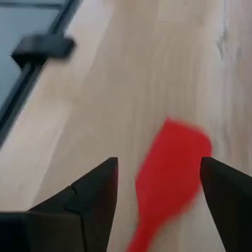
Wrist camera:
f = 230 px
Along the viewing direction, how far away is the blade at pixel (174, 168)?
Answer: 13.9 cm
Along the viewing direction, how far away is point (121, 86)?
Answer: 18.4 cm
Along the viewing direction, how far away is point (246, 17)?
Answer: 20.3 cm
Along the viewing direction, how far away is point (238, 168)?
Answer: 13.7 cm
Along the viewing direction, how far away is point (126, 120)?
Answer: 16.8 cm
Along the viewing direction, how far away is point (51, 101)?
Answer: 18.9 cm
